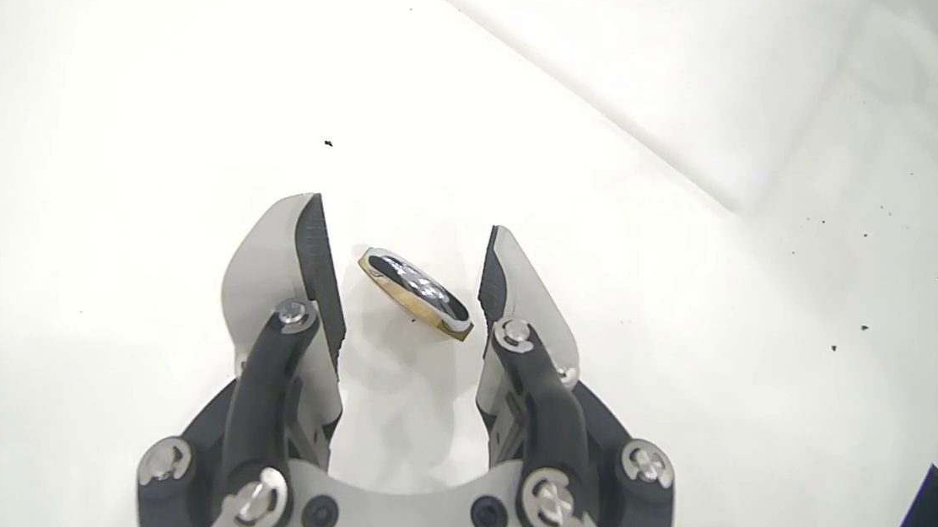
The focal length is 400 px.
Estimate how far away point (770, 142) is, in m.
0.184
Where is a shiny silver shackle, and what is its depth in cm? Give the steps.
Location: (420, 286)
Opposite edges: (365, 250), (468, 334)
Apparent size = sqrt((468 - 365)**2 + (334 - 250)**2) = 133 px
True size ~ 4.6 cm
Depth = focal length * true size / apparent size = 400 * 4.6 / 133 = 13.8 cm
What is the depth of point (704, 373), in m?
0.164
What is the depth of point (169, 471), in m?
0.062
